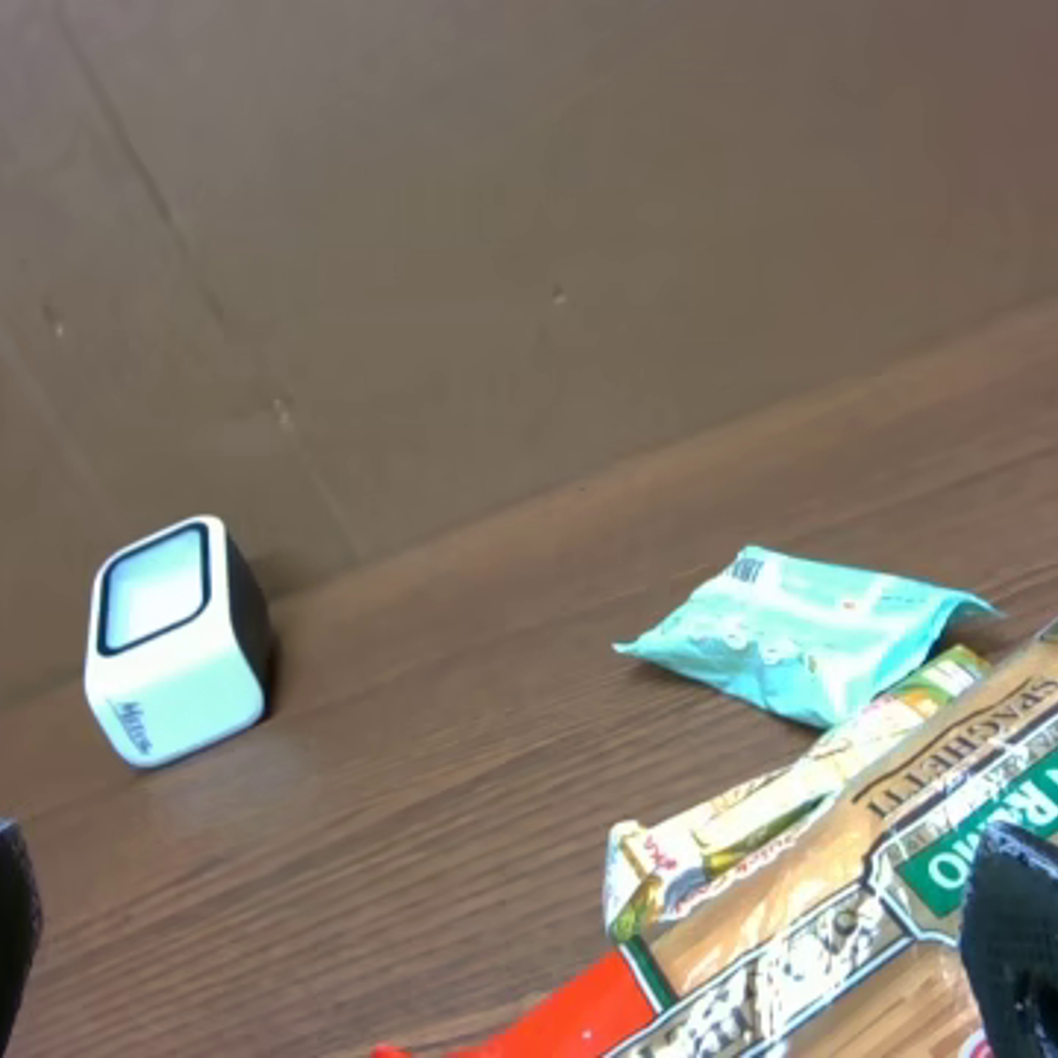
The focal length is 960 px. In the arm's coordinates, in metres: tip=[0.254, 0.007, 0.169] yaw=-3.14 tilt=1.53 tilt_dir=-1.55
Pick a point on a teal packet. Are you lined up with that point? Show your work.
Teal packet: pixel (794, 633)
Where the gripper would land if it went straight down: below the image
Gap right in the image: about 0.052 m
Gap up in the image: about 0.243 m
Image right, in the arm's axes = (cos(yaw), sin(yaw)) = (cos(-3.14), sin(-3.14)) = (-1.000, -0.002)
Image up, in the arm's axes = (-sin(yaw), cos(yaw)) = (0.002, -1.000)
Move = gap right * image right + gap up * image up = 0.052 * (-1.000, -0.002) + 0.243 * (0.002, -1.000) = (-0.052, -0.243) m
New position = tip + move = (0.254, 0.007) + (-0.052, -0.243) = (0.202, -0.236) m
Length of the move = sqrt((-0.052)^2 + (-0.243)^2) = 0.249 m
Lined up (within 0.02 m)? 0.249 >= 0.02, so no
